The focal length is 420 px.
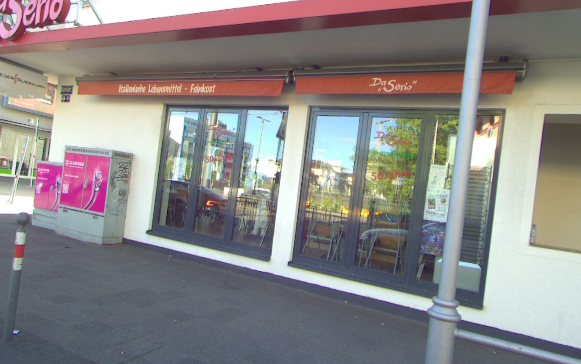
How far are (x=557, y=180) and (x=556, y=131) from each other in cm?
75

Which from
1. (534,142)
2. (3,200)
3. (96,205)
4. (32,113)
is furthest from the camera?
(32,113)

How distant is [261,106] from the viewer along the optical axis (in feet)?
22.6

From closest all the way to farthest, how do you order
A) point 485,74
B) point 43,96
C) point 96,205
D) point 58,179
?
1. point 485,74
2. point 96,205
3. point 58,179
4. point 43,96

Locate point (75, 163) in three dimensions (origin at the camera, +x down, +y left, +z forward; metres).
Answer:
(-0.35, 4.25, 8.05)

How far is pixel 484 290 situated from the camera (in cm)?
531

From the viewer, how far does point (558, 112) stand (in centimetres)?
506

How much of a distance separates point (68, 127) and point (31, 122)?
20114 mm

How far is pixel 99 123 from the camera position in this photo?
8.63 m

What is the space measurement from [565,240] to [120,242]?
764cm

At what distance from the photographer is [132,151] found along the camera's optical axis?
814 cm

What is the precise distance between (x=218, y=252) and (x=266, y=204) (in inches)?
72.7

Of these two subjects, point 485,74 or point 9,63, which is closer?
point 485,74

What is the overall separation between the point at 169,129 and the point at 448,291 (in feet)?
17.8

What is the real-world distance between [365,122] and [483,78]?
164 inches

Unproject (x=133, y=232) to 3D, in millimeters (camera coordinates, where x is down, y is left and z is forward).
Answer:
(940, 3061, 7955)

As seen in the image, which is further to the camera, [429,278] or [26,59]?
[26,59]

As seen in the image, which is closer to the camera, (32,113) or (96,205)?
(96,205)

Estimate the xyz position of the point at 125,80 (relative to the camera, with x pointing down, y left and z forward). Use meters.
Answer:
(-1.82, 3.09, 7.72)

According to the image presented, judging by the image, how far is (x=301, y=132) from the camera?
6511mm

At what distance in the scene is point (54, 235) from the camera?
8060mm

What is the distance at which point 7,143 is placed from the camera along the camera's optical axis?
24.5m

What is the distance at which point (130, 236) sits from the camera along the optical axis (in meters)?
7.97
